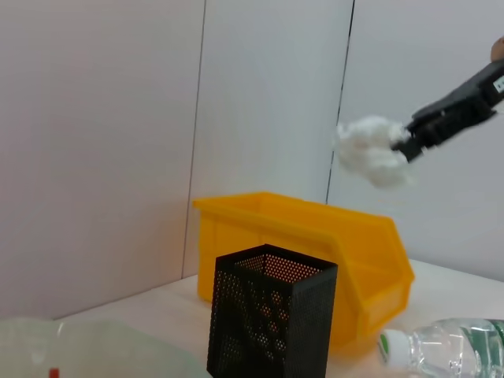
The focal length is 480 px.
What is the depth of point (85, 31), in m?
0.44
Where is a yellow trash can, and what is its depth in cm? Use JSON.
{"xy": [361, 242], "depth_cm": 55.1}
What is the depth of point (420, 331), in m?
0.43
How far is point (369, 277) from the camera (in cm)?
54.1
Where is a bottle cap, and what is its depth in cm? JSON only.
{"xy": [394, 346], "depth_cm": 41.1}
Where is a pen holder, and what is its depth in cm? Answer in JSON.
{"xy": [272, 307], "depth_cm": 33.7}
